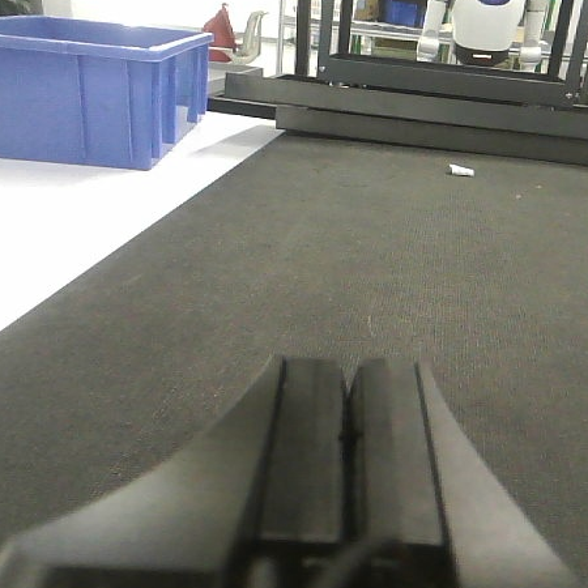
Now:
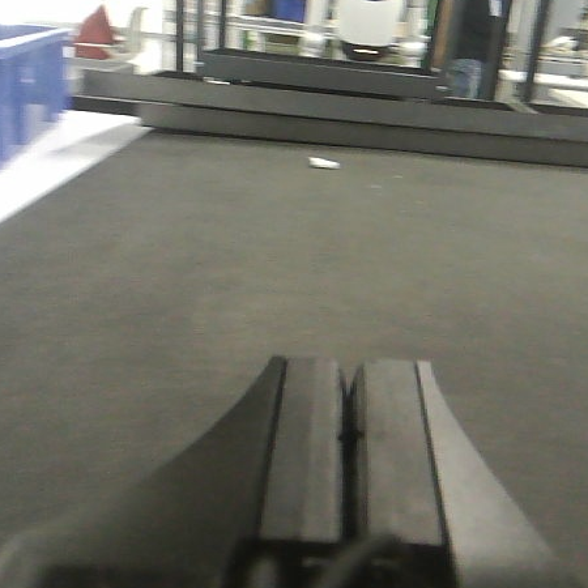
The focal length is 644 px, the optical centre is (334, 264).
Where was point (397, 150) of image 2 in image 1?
[533, 159]
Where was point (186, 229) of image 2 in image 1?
[338, 232]
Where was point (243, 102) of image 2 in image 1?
[379, 107]
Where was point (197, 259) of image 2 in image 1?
[355, 262]
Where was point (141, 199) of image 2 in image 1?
[291, 200]
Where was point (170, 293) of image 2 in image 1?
[336, 294]
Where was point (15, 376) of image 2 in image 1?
[212, 366]
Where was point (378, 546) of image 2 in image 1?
on the gripper
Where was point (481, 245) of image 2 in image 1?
out of view
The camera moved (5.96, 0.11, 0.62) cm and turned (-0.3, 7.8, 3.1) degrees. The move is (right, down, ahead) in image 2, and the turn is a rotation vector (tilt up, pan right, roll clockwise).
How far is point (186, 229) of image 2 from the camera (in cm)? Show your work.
In image 1: (338, 232)
Lens distortion: small
Without the rotation = (338, 232) rotated by (0.3, -7.8, -3.1) degrees = (248, 231)
Disparity in x = 248 - 186 = 62 px
Pixels from centre = 248 - 334 = -86 px
Depth = (focal length · move right - pixels from centre · move ahead) / disparity = (644 · 5.96 - (-86) · 0.62) / 62 = (3838.24 - (-53.32)) / 62 = 3891.56 / 62 = 62.8 cm
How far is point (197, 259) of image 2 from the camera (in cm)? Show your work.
In image 1: (355, 262)
Lens distortion: small
Without the rotation = (355, 262) rotated by (0.3, -7.8, -3.1) degrees = (267, 260)
Disparity in x = 267 - 197 = 70 px
Pixels from centre = 267 - 334 = -67 px
Depth = (focal length · move right - pixels from centre · move ahead) / disparity = (644 · 5.96 - (-67) · 0.62) / 70 = (3838.24 - (-41.54)) / 70 = 3879.78 / 70 = 55.4 cm
